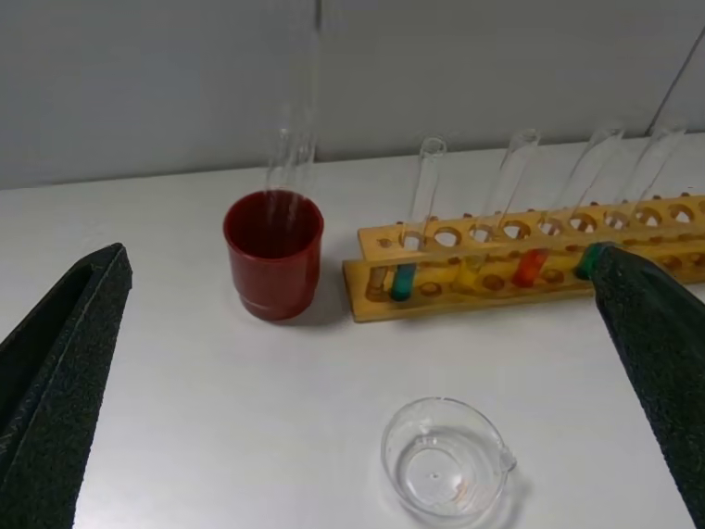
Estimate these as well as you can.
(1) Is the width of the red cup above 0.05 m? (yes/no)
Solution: yes
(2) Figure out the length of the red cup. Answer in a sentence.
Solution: In the real world, the longest dimension of the red cup is about 0.110 m.
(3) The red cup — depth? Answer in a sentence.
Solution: The red cup is at a depth of 0.534 m.
